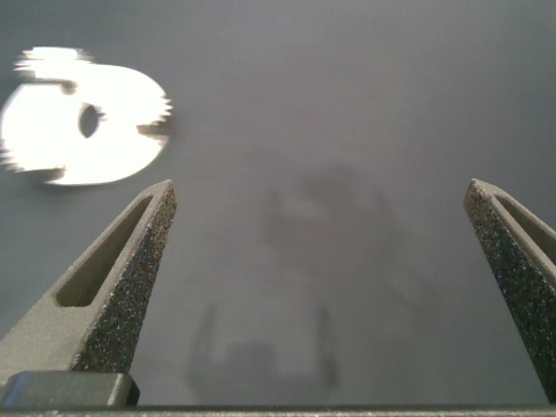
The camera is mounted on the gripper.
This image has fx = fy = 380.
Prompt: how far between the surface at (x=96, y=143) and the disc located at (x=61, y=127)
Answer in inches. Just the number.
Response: 1.7

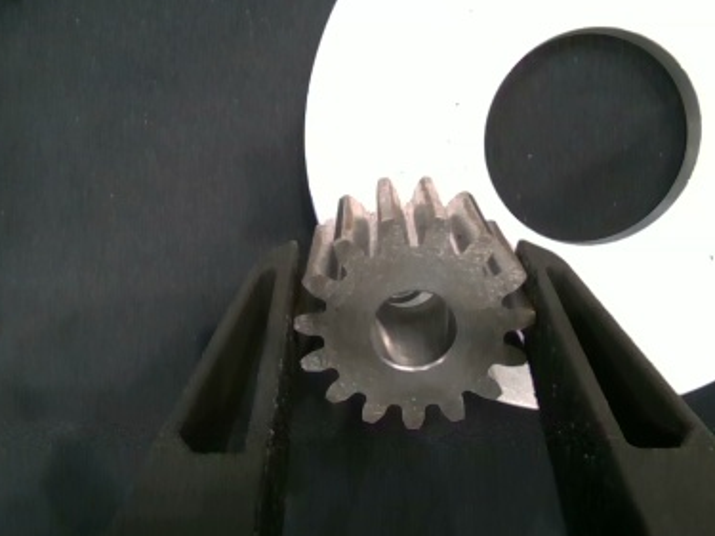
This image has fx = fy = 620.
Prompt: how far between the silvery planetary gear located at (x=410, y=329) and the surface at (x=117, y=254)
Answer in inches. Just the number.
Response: 3.7

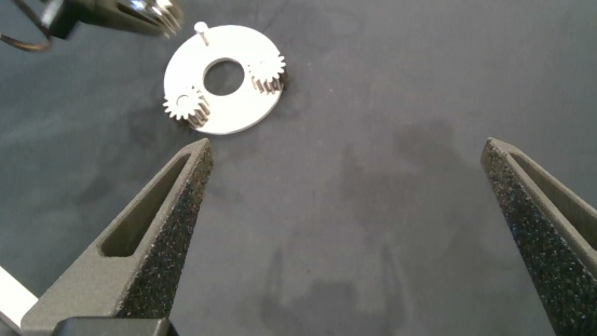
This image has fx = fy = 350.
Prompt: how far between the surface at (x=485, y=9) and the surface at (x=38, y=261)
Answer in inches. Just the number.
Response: 22.3

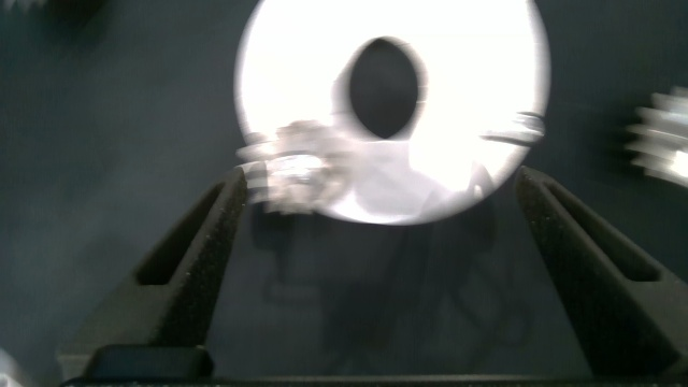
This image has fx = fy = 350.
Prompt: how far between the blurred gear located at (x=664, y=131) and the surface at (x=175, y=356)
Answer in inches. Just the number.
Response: 8.6

